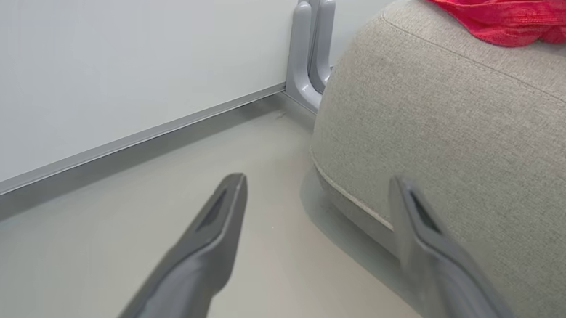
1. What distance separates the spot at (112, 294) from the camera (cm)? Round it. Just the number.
45
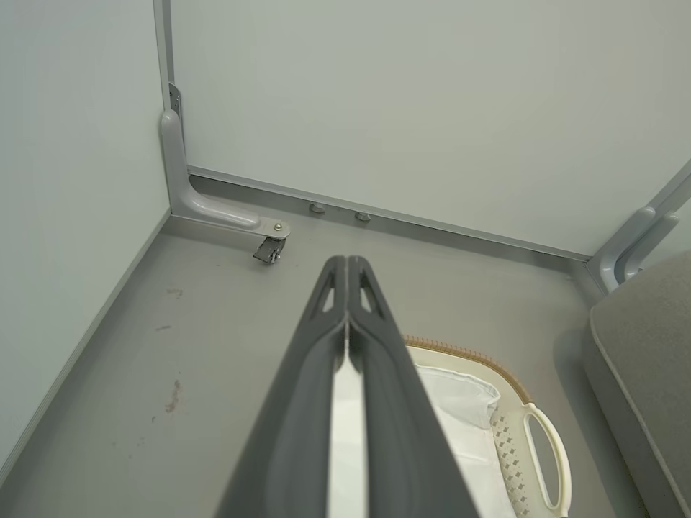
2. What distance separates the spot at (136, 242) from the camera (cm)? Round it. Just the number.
50
